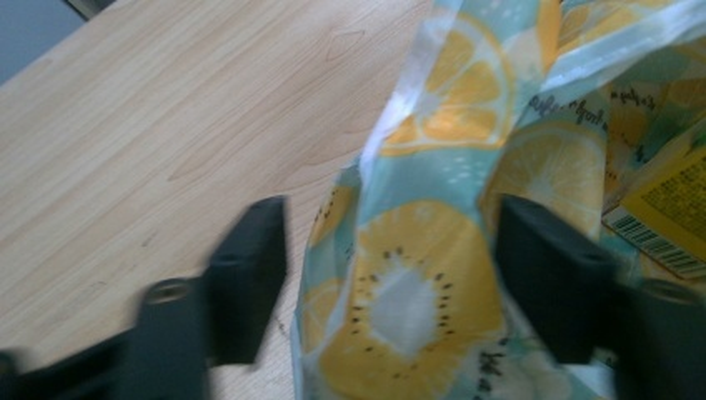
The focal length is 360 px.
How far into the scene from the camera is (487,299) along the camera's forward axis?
89 millimetres

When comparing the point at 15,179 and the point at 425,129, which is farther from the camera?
the point at 15,179

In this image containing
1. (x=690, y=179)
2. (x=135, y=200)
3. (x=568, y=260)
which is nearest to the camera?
(x=568, y=260)

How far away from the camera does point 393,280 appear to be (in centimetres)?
8.9

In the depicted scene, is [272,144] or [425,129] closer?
[425,129]

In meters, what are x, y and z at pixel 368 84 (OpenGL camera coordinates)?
(0.009, 0.071, -0.220)

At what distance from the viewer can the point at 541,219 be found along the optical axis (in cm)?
8.5

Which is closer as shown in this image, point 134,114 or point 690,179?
point 690,179

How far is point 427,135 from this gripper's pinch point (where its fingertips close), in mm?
33

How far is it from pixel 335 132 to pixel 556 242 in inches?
6.14

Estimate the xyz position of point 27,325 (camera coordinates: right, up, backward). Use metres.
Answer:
(-0.191, -0.074, -0.211)

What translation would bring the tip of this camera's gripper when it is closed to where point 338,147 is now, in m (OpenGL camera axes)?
(-0.018, 0.038, -0.096)

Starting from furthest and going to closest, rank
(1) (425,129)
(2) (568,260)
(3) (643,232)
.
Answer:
1. (3) (643,232)
2. (1) (425,129)
3. (2) (568,260)

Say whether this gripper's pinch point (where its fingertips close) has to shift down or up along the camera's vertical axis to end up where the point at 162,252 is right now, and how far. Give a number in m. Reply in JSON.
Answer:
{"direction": "down", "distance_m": 0.023}

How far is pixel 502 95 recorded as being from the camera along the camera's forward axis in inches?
3.78

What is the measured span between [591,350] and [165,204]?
0.727 ft

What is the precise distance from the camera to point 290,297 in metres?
0.185

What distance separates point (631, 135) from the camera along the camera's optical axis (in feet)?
0.572

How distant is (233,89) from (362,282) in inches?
7.70

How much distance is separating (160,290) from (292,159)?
15.2 centimetres

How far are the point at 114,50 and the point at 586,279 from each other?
0.337 meters

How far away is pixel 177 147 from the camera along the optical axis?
0.764ft

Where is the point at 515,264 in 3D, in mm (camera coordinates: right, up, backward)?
(40, -16, -88)

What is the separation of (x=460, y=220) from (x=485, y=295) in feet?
0.064

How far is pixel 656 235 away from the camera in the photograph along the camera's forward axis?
0.468 feet

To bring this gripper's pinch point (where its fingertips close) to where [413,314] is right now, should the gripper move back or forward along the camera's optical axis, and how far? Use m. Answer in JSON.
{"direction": "back", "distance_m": 0.024}

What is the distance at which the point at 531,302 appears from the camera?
0.271 ft
